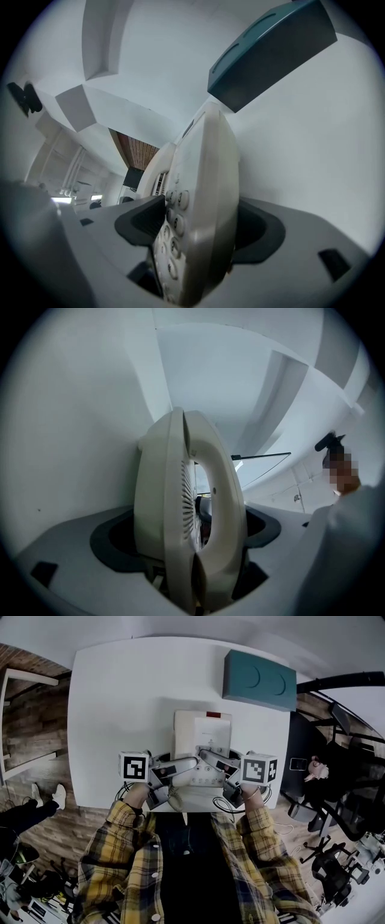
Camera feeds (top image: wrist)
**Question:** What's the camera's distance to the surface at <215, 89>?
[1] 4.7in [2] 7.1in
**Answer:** [1]

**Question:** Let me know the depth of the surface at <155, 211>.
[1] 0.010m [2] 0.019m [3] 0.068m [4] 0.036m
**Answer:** [3]

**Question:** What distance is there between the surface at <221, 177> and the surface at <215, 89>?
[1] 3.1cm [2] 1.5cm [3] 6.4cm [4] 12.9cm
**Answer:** [4]

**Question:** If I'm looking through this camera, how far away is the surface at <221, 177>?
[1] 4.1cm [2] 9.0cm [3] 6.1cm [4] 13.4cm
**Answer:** [3]

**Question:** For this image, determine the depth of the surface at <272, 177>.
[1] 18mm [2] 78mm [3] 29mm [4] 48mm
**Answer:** [2]

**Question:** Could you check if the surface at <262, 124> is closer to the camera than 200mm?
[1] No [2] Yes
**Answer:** [2]

